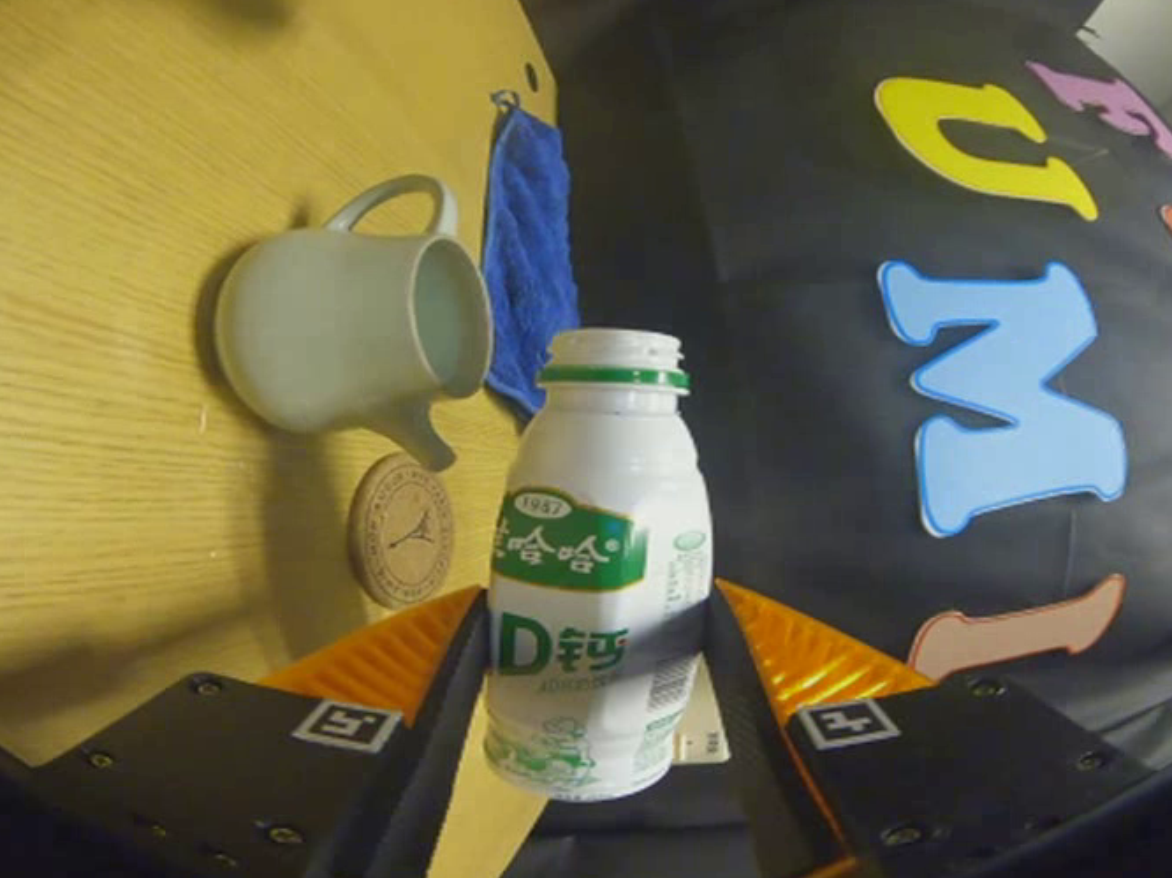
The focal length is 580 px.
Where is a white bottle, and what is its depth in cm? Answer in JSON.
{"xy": [602, 551], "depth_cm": 11.7}
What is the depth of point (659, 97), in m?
0.70
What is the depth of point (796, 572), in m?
0.53
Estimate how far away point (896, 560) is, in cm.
49.1
